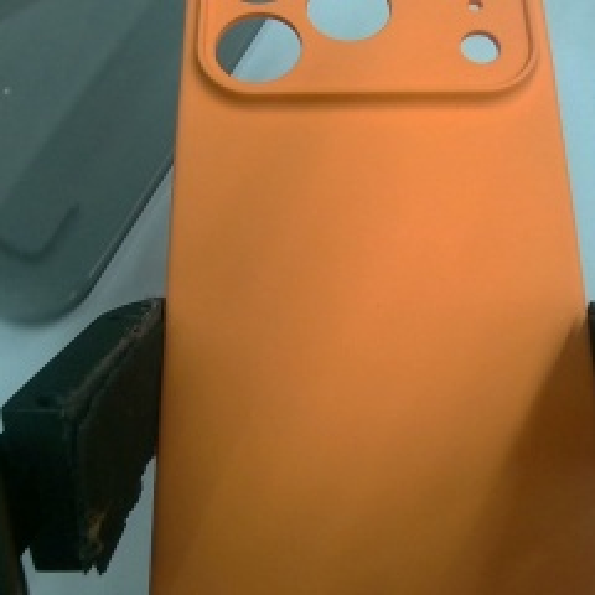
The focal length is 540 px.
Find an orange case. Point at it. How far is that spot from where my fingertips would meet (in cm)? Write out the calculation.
Where the fingertips would meet: at (373, 333), depth: about 11.4 cm
Orange case: at (383, 467), depth: about 8.1 cm
Forward = object depth - fingertip depth = 8.1 - 11.4 = -3.3 cm
Right of the fingertips: about -0.1 cm
Down from the fingertips: about 1.8 cm
Straight-line distance = sqrt(forward^2 + right^2 + down^2) = sqrt((-3.3)^2 + (-0.1)^2 + 1.8^2) = 3.8 cm
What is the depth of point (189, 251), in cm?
8.9
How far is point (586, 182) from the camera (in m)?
0.187
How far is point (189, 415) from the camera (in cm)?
8.3
